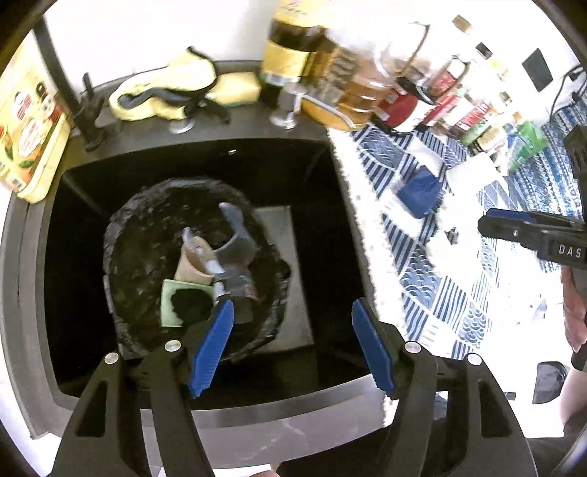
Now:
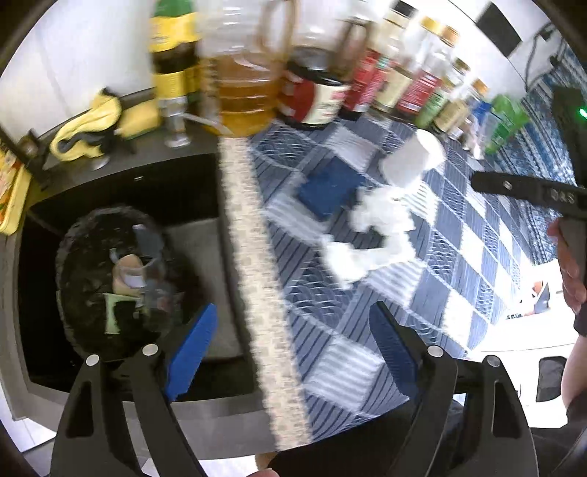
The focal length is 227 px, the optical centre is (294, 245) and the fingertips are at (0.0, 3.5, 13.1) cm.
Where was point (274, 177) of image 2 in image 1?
[379, 174]
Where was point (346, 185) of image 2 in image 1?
[434, 190]
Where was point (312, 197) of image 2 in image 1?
[417, 197]
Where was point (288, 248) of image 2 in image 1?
[398, 239]
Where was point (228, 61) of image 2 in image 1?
[365, 59]
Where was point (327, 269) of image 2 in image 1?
[426, 259]
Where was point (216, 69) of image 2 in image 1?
[352, 63]
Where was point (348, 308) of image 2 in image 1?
[437, 293]
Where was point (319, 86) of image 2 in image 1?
[420, 102]
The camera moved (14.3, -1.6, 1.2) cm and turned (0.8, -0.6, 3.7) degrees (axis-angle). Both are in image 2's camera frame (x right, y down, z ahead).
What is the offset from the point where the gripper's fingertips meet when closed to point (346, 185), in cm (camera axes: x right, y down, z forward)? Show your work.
In image 1: (434, 190)
Lens distortion: too large to triangulate
Estimated depth ≈ 27.9 cm
Right of the camera ≈ 6.7 cm
Down from the camera ≈ -7.8 cm
Offset = (right, down, depth) - fingertips = (6.7, -7.8, 27.9) - (0.0, 3.5, 13.1) = (6.7, -11.3, 14.8) cm
Between the fingers? no
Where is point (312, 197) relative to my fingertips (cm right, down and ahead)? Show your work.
In image 1: (417, 197)
Lens distortion: too large to triangulate
Estimated depth ≈ 26.3 cm
Right of the camera = (x - centre x) * depth / focal length = (312 - 294) * 26.3 / 227 = 2.1 cm
Down from the camera = (y - centre y) * depth / focal length = (197 - 245) * 26.3 / 227 = -5.6 cm
Offset = (right, down, depth) - fingertips = (2.1, -5.6, 26.3) - (0.0, 3.5, 13.1) = (2.1, -9.1, 13.2) cm
Between the fingers? no
